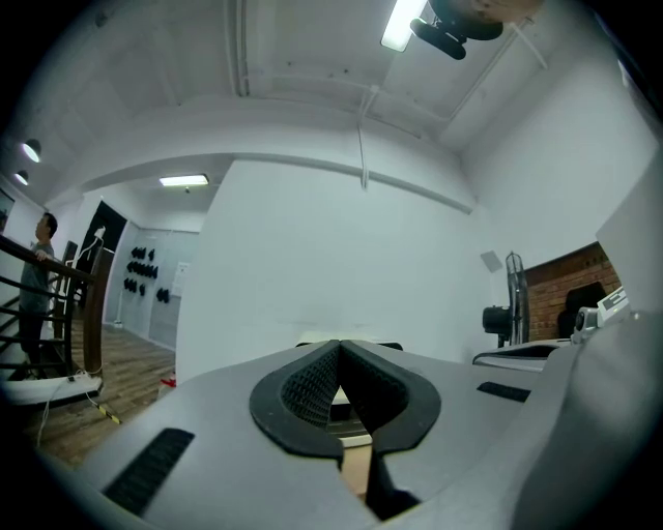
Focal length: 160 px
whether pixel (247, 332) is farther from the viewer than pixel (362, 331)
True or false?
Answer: False
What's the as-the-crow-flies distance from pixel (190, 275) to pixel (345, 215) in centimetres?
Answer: I'd say 101.9 cm.
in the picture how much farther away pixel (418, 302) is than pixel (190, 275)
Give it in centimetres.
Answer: About 22.8 cm further away.
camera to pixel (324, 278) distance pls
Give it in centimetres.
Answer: 86.0 cm, roughly.
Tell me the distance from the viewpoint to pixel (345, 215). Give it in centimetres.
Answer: Depth: 100.1 cm.
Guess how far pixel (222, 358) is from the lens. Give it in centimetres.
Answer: Around 63.1 cm.
